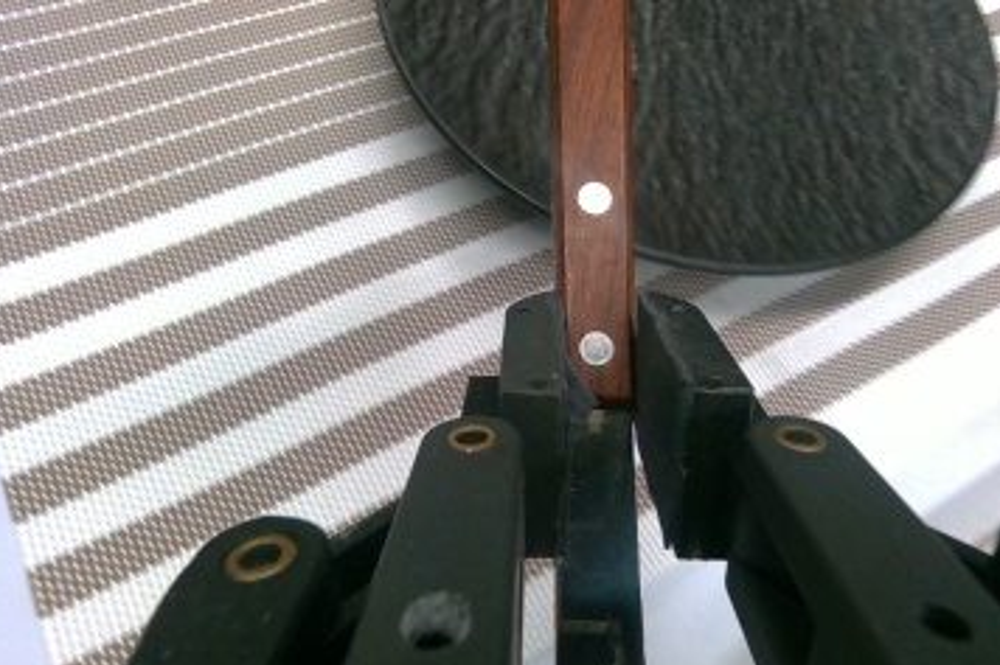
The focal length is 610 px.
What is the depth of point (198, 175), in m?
0.18
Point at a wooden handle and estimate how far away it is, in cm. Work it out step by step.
Pixel: (588, 231)
Edges: (553, 203), (629, 202)
Apparent span = √((629 - 553)² + (203 - 202)²) = 76 px
Real span ≈ 1.2 cm
Depth = focal length × real span / apparent span = 610 × 1.2 / 76 = 9.6 cm
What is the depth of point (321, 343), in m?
0.16
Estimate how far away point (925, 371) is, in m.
0.18
